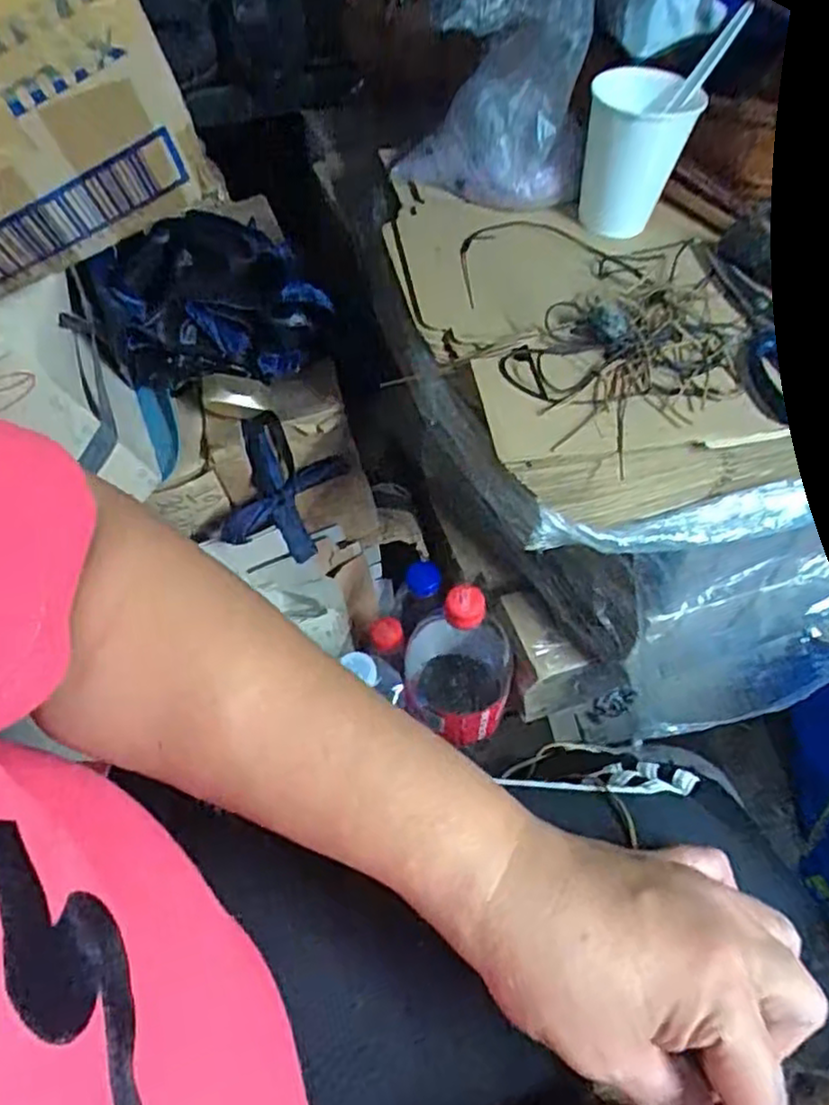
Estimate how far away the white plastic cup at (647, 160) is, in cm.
48.7
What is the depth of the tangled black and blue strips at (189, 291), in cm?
51.6
